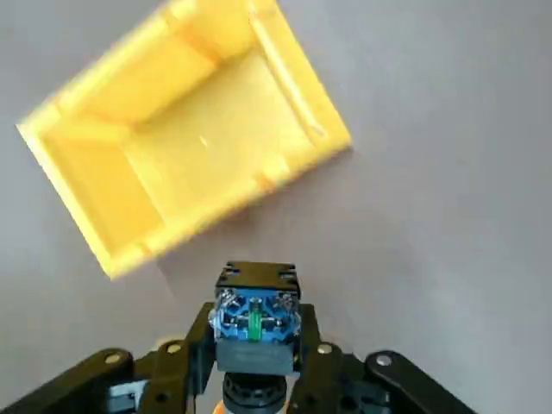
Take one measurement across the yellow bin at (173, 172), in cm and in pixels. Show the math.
Physical size: about 17.4 cm
Edge pixels: (57, 189), (301, 50)
Size in the image = sqrt((301 - 57)^2 + (189 - 50)^2) = 281 px
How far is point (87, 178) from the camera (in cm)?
22.0
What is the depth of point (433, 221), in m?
0.242
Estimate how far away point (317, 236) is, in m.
0.260
